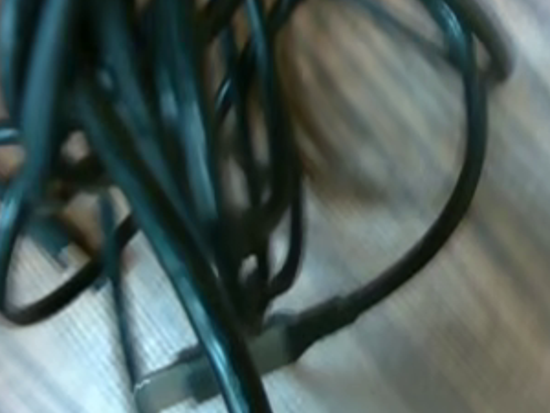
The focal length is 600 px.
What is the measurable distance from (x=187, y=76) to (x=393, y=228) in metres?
0.066

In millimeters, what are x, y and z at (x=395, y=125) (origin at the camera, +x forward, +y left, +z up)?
(154, -31, 21)

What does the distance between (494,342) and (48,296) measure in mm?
135

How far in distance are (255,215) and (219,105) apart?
0.031 metres

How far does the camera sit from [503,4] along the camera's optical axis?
0.145m

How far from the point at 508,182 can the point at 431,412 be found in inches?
2.50

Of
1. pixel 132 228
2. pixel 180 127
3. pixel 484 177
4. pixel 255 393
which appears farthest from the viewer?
pixel 132 228

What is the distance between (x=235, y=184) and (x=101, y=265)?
5.3 centimetres

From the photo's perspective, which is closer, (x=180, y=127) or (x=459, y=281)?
(x=180, y=127)

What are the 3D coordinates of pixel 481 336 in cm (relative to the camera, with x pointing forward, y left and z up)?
(14.9, -5.3, -3.4)

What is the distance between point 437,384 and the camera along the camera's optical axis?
0.504 feet

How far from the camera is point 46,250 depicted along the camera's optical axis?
0.188 metres

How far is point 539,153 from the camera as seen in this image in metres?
0.143

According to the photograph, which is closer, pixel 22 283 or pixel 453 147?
pixel 453 147

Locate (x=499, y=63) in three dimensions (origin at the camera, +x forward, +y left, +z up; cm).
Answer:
(14.5, -5.5, 3.5)

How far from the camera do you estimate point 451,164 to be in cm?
15.0

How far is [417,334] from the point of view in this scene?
0.155 metres

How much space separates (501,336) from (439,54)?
0.073 metres

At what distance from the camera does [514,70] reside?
0.144 m

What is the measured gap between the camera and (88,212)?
18.4 centimetres

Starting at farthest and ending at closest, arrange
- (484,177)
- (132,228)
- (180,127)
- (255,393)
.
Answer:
(132,228) → (484,177) → (180,127) → (255,393)

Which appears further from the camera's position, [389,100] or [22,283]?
[22,283]

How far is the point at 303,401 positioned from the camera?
166 mm
